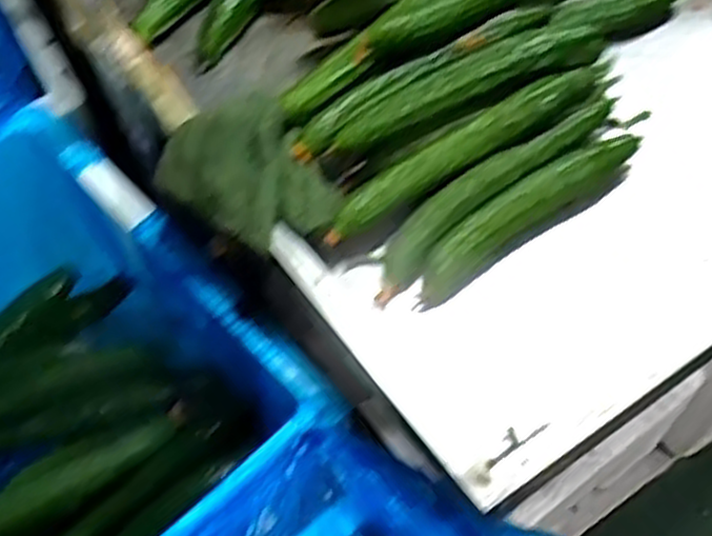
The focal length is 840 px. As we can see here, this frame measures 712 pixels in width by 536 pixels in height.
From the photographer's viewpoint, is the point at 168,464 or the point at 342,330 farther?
the point at 168,464

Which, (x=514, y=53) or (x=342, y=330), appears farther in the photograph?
(x=514, y=53)

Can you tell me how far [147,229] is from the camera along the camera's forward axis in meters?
0.727

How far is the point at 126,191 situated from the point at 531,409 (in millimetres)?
404

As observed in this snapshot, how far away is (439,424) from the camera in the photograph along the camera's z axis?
21.70 inches

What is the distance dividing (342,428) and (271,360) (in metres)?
0.079

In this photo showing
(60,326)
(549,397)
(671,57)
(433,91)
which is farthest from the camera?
(60,326)

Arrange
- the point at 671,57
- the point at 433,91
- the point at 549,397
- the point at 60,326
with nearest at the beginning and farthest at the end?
the point at 549,397 < the point at 433,91 < the point at 671,57 < the point at 60,326

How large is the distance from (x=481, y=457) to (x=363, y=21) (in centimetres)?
40.0

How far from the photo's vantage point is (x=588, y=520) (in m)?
1.120

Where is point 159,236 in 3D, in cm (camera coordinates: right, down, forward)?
(-17.1, -2.8, 72.7)

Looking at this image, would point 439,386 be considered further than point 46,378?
No

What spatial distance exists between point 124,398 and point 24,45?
39.6 cm

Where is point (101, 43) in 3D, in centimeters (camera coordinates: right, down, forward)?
(-22.3, -19.6, 73.0)

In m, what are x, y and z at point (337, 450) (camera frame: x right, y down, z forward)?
(-0.013, 0.127, 0.584)

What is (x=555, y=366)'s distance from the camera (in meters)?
0.591

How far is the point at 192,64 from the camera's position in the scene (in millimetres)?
736

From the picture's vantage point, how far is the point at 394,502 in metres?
0.571

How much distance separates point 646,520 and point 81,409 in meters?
0.928

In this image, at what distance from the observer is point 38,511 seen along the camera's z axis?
2.351 ft

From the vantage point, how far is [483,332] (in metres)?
0.617

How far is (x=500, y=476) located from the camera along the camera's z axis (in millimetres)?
520

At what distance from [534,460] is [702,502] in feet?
3.119
